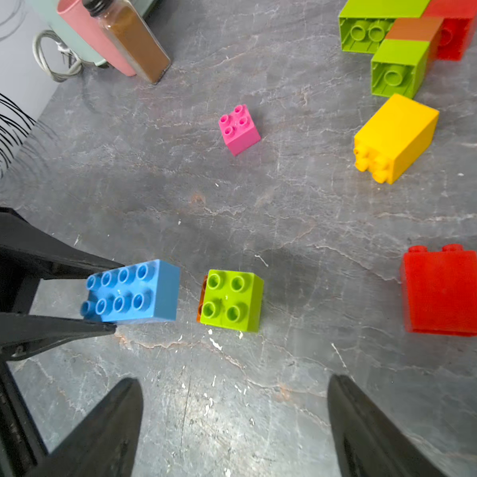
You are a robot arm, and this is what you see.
Poking the yellow brick at (394, 136) so it moves away from the image's vertical centre line: left or right side?

left

Pushing the yellow brick at (394, 136) leftward: does that bring it nearer the image centre?

yes

To make the yellow brick at (394, 136) as far from the camera as the small pink studded plastic brick at (238, 126), which way would the yellow brick at (394, 136) need to move, toward the camera or away from the camera?

away from the camera

